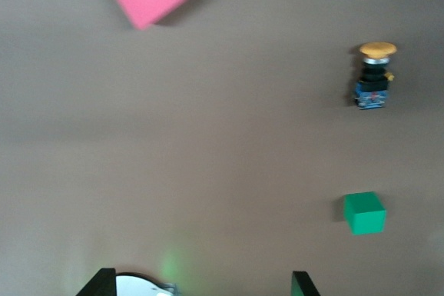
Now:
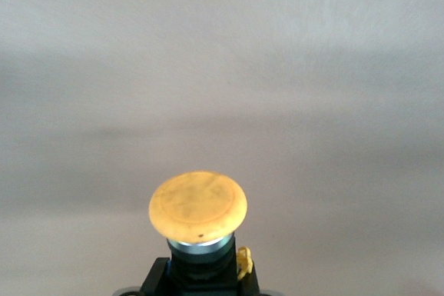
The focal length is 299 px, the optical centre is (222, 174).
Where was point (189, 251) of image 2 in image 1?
moved
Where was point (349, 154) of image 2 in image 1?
out of view
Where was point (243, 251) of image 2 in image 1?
moved
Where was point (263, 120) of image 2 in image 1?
out of view
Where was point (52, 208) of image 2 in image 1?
[261, 73]
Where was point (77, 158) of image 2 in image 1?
[288, 28]
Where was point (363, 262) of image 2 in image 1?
out of view
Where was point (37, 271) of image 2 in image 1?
[239, 127]
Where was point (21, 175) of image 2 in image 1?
[245, 44]
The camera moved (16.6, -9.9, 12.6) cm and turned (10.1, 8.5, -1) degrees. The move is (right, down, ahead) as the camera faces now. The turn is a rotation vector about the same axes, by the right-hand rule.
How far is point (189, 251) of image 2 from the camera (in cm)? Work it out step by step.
In image 1: it moved, so can't triangulate
Estimated depth ≈ 11.8 cm
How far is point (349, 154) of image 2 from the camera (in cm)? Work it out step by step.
In image 1: out of view, so can't triangulate
Estimated depth ≈ 30.5 cm
